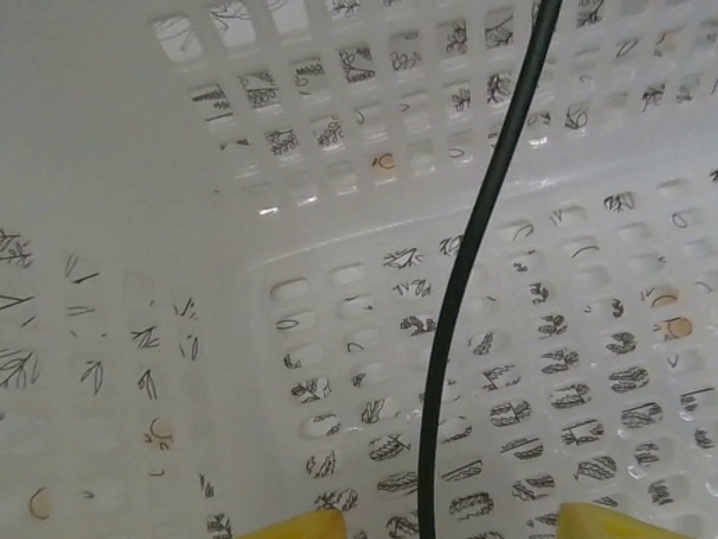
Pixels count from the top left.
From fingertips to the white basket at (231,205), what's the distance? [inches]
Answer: About 3.8 inches from the white basket at (231,205).
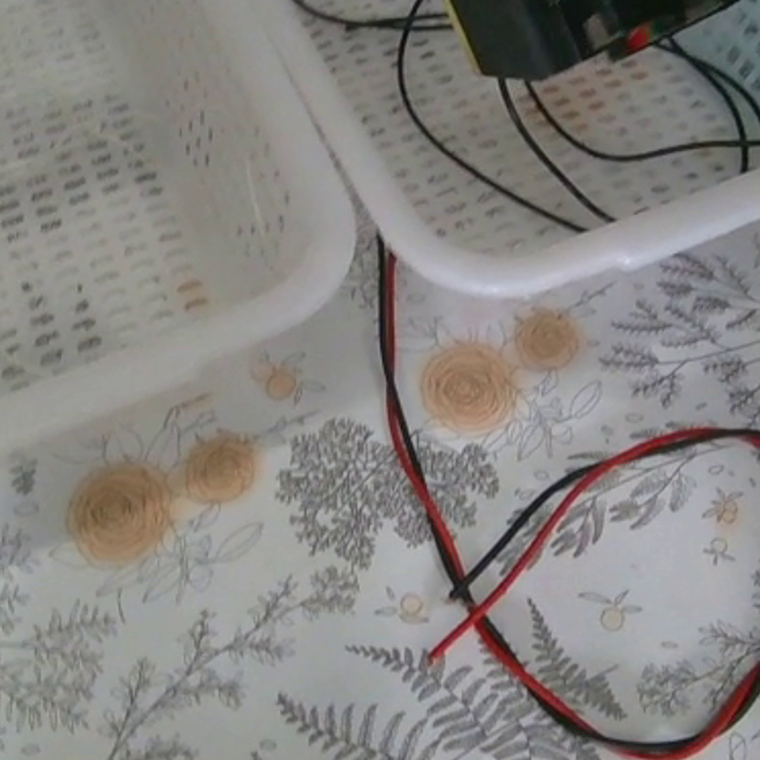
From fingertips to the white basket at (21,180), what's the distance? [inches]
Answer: About 13.5 inches from the white basket at (21,180).
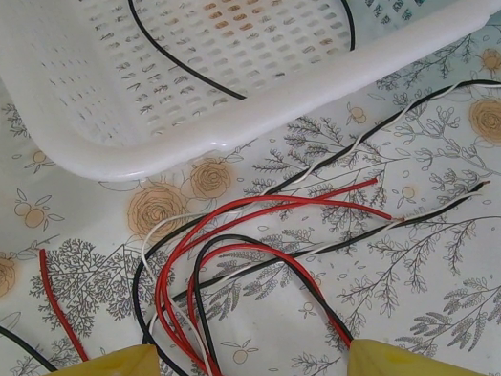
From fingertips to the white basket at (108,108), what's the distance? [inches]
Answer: About 7.9 inches from the white basket at (108,108).
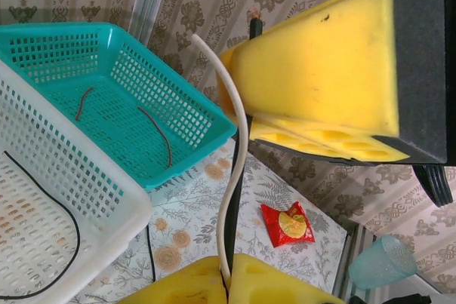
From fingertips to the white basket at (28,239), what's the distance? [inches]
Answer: About 14.0 inches from the white basket at (28,239).
